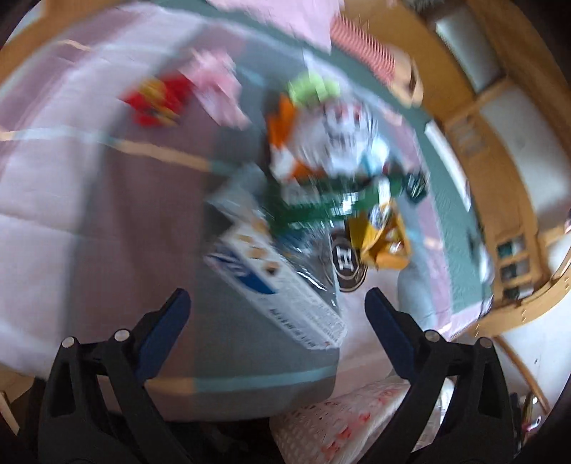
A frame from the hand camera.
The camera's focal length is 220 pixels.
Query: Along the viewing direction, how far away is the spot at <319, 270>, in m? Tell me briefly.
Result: Seen from the camera, the spot at <319, 270> lies at a depth of 0.233 meters.
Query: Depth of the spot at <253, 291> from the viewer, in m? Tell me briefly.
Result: Along the camera's viewing axis, the spot at <253, 291> is 0.166 meters out.
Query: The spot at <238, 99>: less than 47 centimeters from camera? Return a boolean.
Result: true
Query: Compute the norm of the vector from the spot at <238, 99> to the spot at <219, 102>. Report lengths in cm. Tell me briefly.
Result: The straight-line distance between the spot at <238, 99> and the spot at <219, 102> is 5.5 centimeters.
